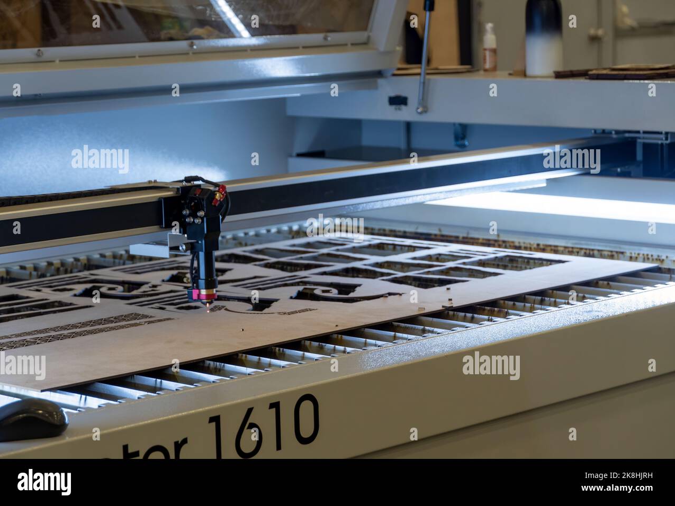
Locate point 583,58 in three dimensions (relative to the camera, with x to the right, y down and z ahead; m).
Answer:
(0.88, -0.69, 3.77)

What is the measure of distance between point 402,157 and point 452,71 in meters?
0.31

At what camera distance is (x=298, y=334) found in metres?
1.79

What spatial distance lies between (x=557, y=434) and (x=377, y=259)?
2.56 ft

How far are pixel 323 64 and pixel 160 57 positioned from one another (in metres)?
0.49

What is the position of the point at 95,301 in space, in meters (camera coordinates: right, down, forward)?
(-0.48, 0.10, 2.09)

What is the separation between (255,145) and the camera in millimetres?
3304

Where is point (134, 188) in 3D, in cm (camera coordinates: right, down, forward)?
(-35, -11, 180)

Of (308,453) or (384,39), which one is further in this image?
(384,39)

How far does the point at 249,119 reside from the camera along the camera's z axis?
3.29 m

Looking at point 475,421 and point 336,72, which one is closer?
point 475,421

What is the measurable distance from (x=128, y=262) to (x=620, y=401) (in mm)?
1238

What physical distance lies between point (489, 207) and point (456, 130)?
42 cm

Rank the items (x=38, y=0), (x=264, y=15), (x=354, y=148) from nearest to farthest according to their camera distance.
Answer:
(x=38, y=0) < (x=264, y=15) < (x=354, y=148)

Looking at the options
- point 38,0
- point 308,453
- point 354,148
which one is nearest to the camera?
point 308,453

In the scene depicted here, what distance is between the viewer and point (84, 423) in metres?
1.36

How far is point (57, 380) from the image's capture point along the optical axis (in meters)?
1.53

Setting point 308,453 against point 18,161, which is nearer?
point 308,453

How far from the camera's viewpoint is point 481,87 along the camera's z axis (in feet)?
9.38

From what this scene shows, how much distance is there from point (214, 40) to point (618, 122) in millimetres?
1012

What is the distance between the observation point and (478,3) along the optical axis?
12.3 ft

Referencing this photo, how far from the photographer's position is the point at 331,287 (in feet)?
7.19
